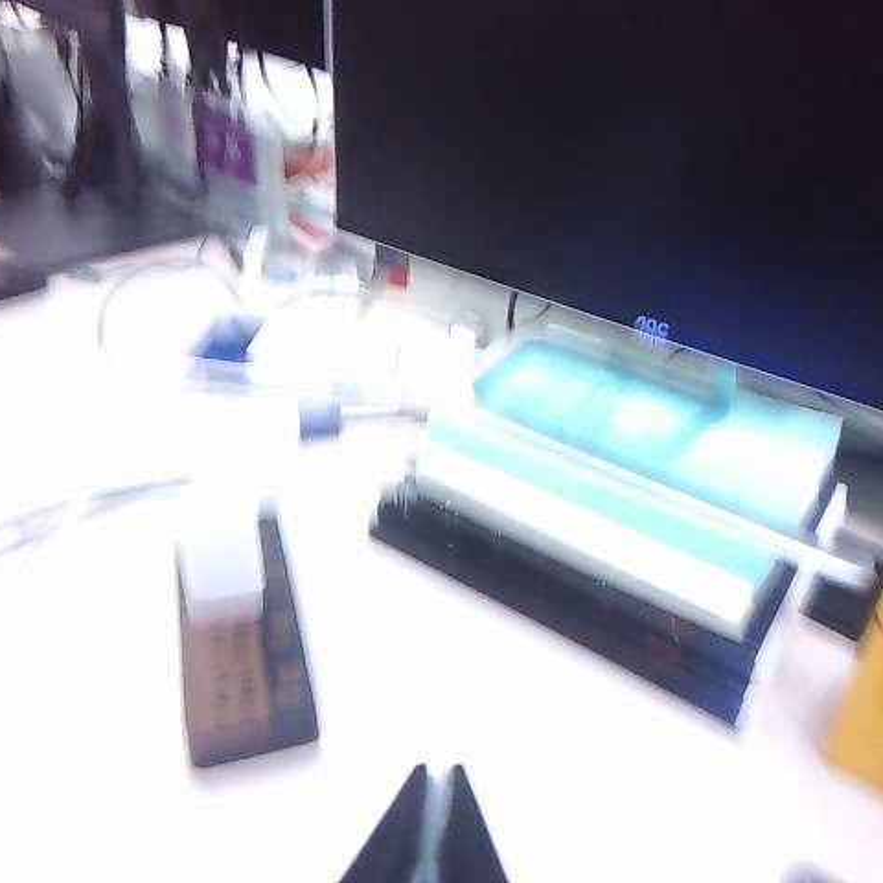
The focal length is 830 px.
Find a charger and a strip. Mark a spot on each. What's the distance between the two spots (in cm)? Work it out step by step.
Charger: at (223, 554), depth ~ 49.2 cm
Strip: at (243, 665), depth ~ 49.6 cm
Gap in the image plane ~ 6.7 cm
Depth gap = 49.6 - 49.2 = 0.4 cm
Straight-line distance = sqrt(gap in the image plane**2 + depth gap**2) = sqrt(6.7**2 + 0.4**2) = 6.7 cm
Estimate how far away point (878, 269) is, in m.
0.453
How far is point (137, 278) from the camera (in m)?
1.005
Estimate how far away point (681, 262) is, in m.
0.509
